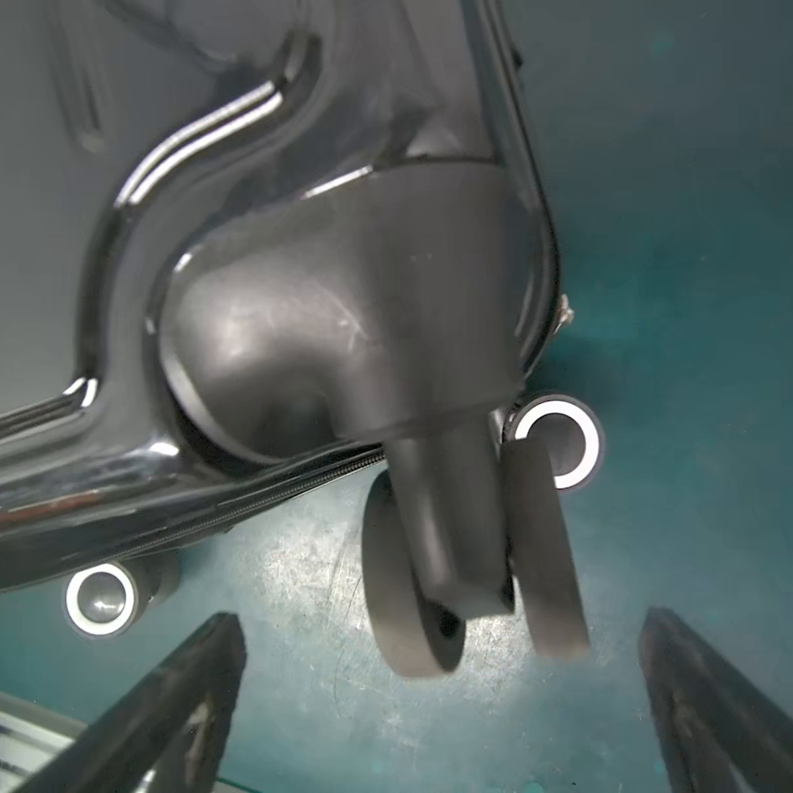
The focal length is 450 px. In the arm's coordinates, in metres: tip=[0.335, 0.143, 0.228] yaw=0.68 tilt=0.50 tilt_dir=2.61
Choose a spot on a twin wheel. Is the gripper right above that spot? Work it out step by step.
Twin wheel: pixel (474, 571)
Going straight down, the gripper lands at: (433, 619)
Error right in the picture ≈ 0.010 m
Error up in the picture ≈ 0.014 m
Picture right, in the arm's axes = (cos(yaw), sin(yaw)) = (cos(0.68), sin(0.68)) = (0.778, 0.629)
Picture up, in the arm's axes = (-sin(yaw), cos(yaw)) = (-0.629, 0.778)
Move = error right * picture right + error up * picture up = 0.010 * (0.778, 0.629) + 0.014 * (-0.629, 0.778) = (-0.001, 0.017) m
Target = tip + move = (0.335, 0.143) + (-0.001, 0.017) = (0.334, 0.160) m
Length of the move = sqrt((-0.001)^2 + 0.017^2) = 0.017 m
Lined up (within 0.02 m)? 0.017 < 0.02, so yes
